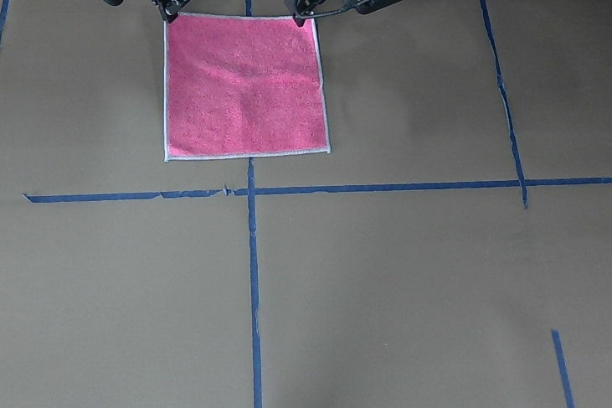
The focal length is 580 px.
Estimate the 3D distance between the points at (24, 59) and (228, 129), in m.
0.343
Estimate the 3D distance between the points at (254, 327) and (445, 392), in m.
0.258
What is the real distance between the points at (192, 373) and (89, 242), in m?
0.225
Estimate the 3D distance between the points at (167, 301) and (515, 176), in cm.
53.4
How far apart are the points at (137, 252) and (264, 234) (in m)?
0.174
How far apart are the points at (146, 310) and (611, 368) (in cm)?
61.3
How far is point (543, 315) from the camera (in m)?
0.781
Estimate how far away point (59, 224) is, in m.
0.806
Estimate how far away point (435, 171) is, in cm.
86.0
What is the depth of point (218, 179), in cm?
84.3
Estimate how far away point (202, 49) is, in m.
0.921
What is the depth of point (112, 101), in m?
0.884
